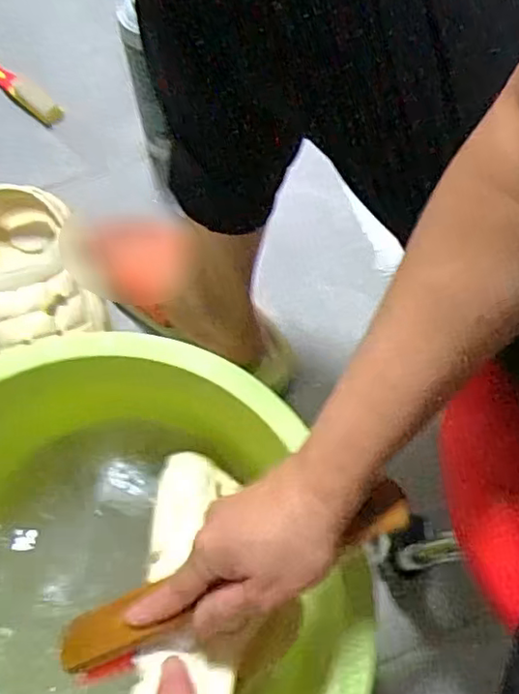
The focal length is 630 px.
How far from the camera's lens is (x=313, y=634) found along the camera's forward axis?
46.0cm

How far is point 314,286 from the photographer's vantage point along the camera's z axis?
27.94 inches

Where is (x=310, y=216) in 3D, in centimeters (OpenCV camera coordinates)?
(5.4, -13.8, 65.7)

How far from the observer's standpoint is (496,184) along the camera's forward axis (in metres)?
0.274

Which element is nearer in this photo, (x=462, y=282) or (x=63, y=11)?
(x=462, y=282)

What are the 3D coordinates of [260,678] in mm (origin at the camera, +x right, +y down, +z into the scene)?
(1, 242, 469)

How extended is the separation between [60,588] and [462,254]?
1.502 ft

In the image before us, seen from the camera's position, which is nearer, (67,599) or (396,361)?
(396,361)

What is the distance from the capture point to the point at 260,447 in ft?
1.799

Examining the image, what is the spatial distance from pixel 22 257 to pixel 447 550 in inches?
19.98

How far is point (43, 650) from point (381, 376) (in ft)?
1.334

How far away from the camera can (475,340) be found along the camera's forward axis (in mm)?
302

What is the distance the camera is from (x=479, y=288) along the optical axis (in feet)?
0.959

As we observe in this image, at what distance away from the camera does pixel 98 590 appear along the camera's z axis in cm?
55.6

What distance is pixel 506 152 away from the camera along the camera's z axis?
0.273m

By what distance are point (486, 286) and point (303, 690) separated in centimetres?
32.3

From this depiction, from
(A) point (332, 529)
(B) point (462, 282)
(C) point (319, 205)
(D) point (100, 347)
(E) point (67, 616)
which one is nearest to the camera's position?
(B) point (462, 282)

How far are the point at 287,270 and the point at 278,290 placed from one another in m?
0.025

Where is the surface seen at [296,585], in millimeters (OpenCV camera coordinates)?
(20, 127, 340)

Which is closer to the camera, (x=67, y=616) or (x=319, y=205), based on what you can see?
(x=67, y=616)

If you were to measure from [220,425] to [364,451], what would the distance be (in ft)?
0.798

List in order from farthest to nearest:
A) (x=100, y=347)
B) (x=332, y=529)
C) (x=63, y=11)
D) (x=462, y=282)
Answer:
(x=63, y=11)
(x=100, y=347)
(x=332, y=529)
(x=462, y=282)

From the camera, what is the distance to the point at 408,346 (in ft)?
1.016
